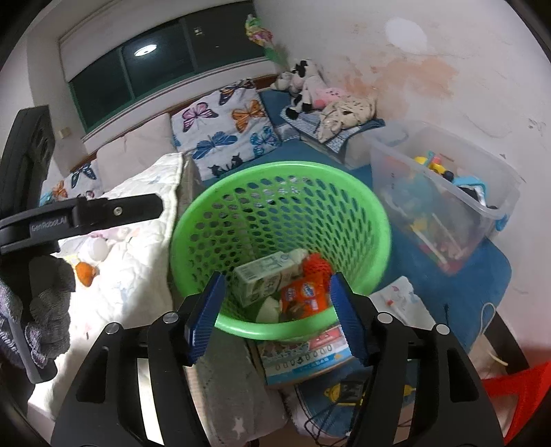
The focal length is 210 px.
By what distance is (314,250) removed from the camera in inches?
16.89

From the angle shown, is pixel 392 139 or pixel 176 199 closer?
pixel 176 199

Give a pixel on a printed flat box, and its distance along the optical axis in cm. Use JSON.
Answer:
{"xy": [303, 358], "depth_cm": 33.4}

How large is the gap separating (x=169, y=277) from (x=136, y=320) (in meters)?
0.068

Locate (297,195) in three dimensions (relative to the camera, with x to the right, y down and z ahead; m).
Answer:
(0.035, -0.046, 0.362)

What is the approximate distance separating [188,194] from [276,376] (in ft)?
1.260

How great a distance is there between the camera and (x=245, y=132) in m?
1.116

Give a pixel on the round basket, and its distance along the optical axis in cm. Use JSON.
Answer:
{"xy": [281, 193], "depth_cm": 36.4}

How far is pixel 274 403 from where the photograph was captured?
10.97 inches

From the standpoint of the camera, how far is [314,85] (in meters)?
0.986

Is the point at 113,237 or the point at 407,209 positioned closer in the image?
the point at 113,237

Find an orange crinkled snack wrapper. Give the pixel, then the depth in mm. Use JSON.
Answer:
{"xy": [303, 292], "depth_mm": 351}

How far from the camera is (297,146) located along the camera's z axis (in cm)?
119.3

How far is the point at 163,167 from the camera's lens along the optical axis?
0.519 m

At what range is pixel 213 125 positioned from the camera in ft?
3.470

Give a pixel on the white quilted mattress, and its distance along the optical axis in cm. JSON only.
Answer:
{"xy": [138, 241], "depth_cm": 28.2}

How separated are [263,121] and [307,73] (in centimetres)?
39.1

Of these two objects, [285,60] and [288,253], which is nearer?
[288,253]

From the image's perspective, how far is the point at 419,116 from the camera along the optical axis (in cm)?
58.5

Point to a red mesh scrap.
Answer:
(317, 265)

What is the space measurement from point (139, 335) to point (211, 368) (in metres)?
0.134

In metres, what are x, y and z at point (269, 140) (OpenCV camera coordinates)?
(-0.043, -0.482, 1.196)

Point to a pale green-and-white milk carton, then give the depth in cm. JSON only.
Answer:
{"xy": [263, 277], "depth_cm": 33.9}
